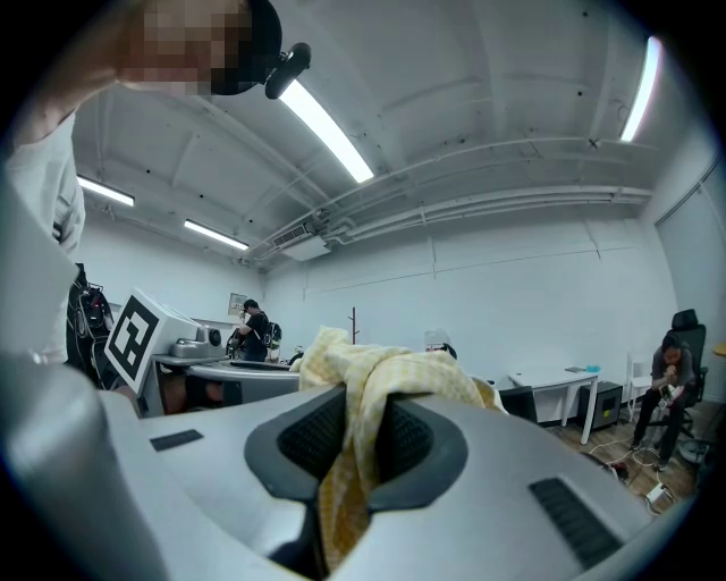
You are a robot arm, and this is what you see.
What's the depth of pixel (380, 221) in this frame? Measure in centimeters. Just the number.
214
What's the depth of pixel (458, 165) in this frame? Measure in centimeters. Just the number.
190
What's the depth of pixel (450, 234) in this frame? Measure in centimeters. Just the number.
220
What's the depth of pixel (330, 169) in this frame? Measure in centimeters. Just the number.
210
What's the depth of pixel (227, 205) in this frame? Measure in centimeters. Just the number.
234
